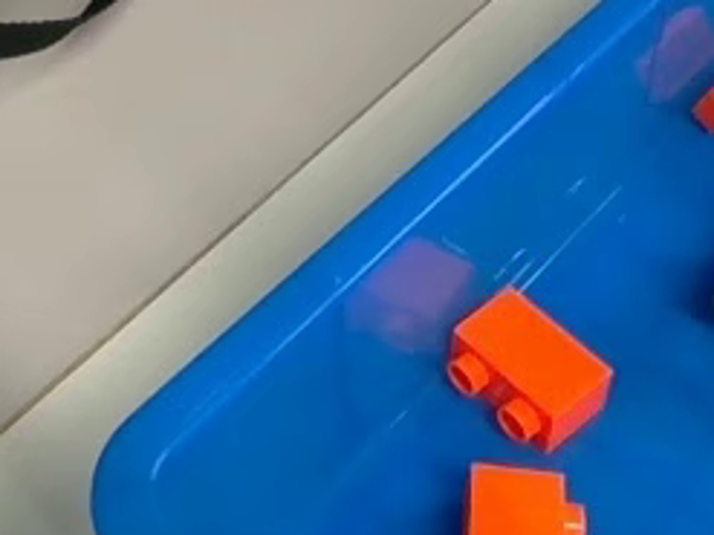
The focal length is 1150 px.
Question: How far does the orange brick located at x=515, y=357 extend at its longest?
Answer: Approximately 3.2 centimeters.

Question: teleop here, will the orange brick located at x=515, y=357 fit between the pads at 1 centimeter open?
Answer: No.

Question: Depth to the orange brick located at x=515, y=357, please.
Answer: Roughly 23.6 centimeters from the viewpoint.

